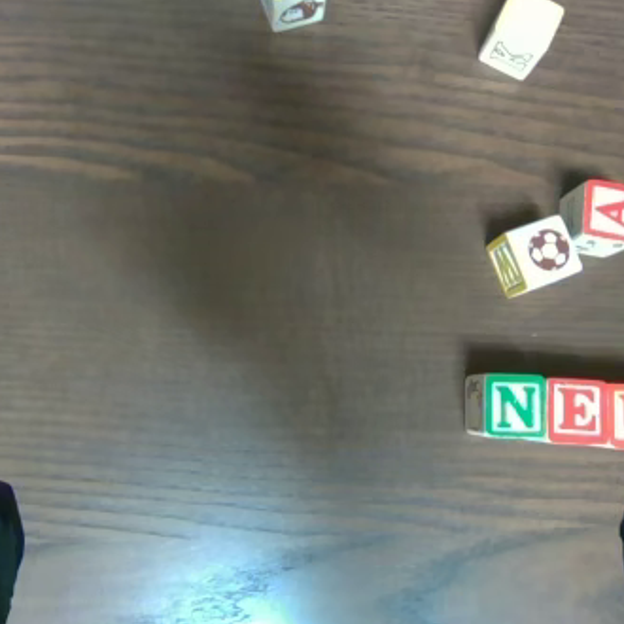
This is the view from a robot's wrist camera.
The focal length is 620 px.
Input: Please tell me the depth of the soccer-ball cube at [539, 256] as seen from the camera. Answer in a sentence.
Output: The range from the camera to the soccer-ball cube at [539, 256] is 11.7 in.
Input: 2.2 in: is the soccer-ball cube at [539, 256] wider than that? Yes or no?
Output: no
